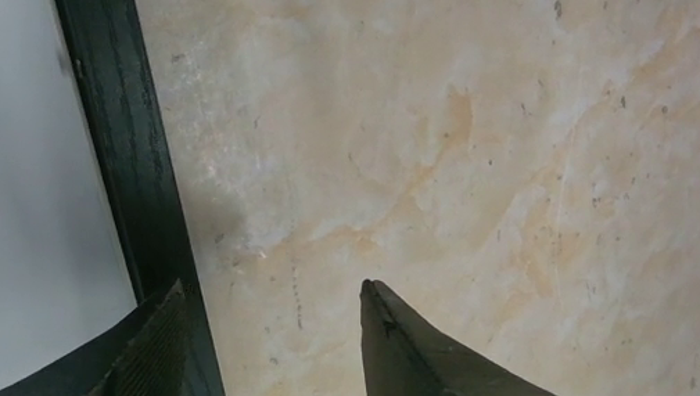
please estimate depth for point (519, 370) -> approximately 258 mm
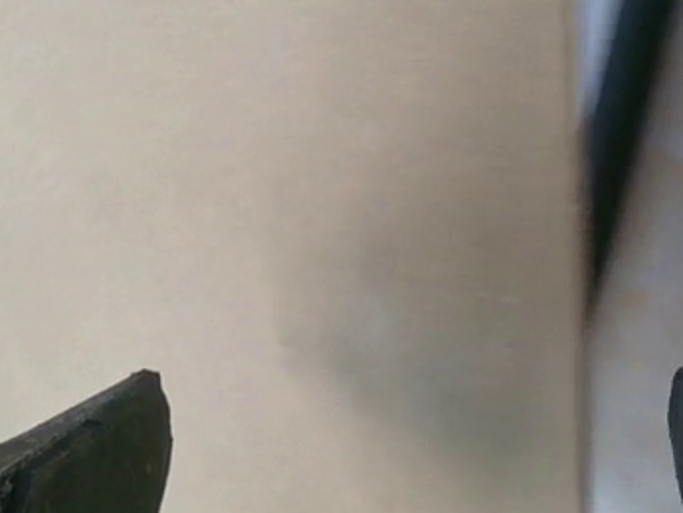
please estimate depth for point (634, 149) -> approximately 288 mm
